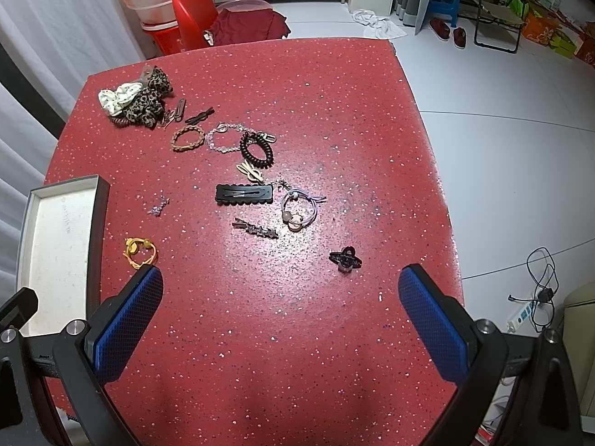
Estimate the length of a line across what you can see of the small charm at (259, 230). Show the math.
True span ≈ 6.3 cm
Endpoints: (233, 222), (278, 237)
Apparent span = √((278 - 233)² + (237 - 222)²) = 47 px
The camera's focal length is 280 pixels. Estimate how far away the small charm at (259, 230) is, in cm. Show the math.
Depth = focal length · true span / apparent span = 280 · 6.3 / 47 = 37.5 cm
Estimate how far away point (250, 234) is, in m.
0.369
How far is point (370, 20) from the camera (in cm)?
140.9
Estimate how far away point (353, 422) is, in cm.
24.9
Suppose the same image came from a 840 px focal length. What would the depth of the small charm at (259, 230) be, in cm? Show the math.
Depth = focal length · true span / apparent span = 840 · 6.3 / 47 = 112.6 cm
